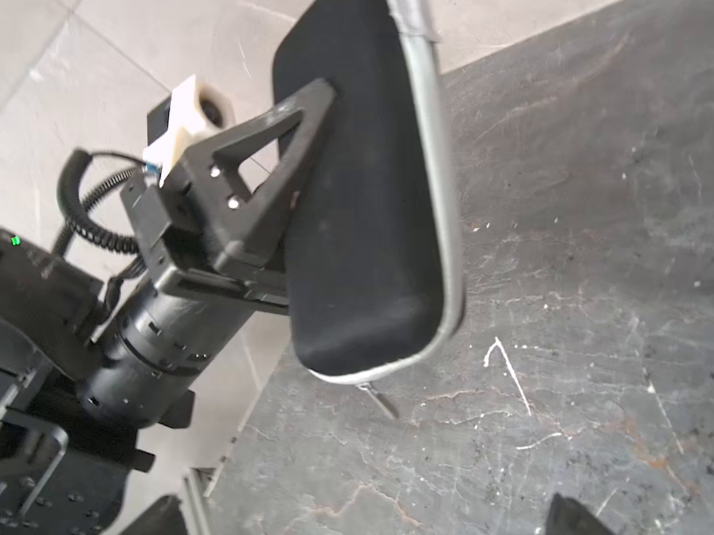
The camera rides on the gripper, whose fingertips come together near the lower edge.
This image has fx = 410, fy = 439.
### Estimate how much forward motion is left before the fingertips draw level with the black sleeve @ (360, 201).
90 millimeters.

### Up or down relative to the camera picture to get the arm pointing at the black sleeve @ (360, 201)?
Up.

